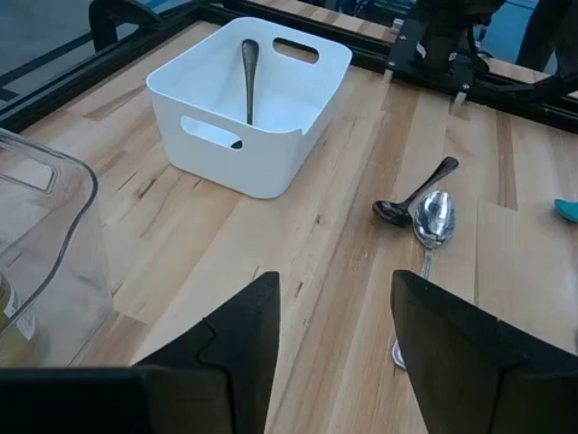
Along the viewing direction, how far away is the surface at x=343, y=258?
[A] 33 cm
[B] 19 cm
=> A
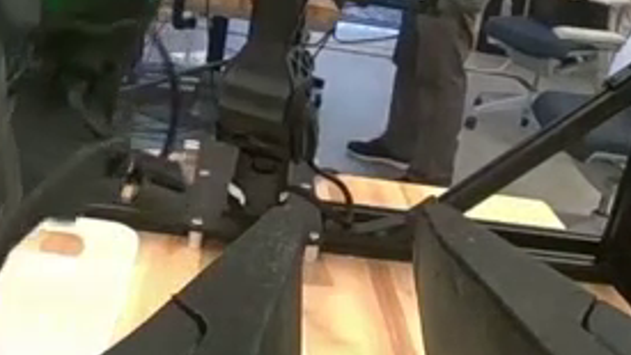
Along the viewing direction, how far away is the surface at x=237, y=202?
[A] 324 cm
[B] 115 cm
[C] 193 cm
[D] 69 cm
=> D
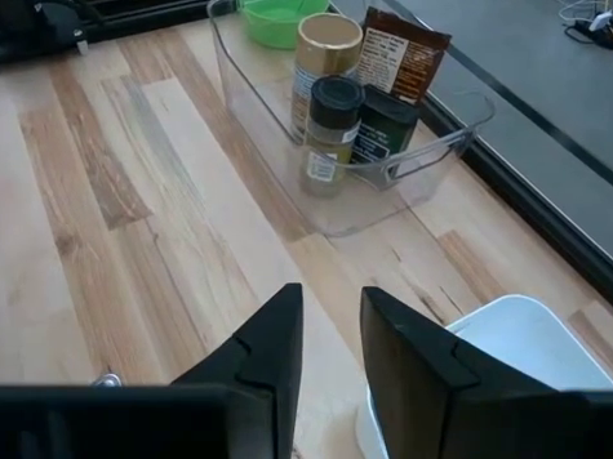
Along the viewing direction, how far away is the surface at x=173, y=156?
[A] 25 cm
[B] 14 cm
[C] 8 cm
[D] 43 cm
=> D
